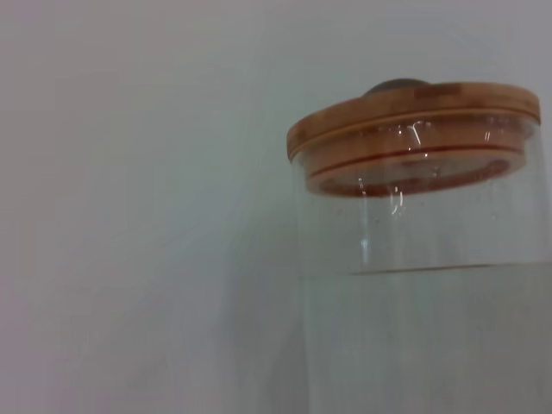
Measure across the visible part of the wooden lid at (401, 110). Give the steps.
True size ≈ 12.8 cm
Edge pixels: (291, 127), (530, 92)
Apparent size = √((530 - 291)² + (127 - 92)²) = 242 px
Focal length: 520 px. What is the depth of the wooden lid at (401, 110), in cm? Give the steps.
Depth = focal length × true size / apparent size = 520 × 12.8 / 242 = 27.5 cm
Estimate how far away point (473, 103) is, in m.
0.260
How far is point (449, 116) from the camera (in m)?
0.260
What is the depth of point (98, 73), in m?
0.434
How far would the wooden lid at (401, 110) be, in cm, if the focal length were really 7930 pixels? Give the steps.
Depth = focal length × true size / apparent size = 7930 × 12.8 / 242 = 419.4 cm
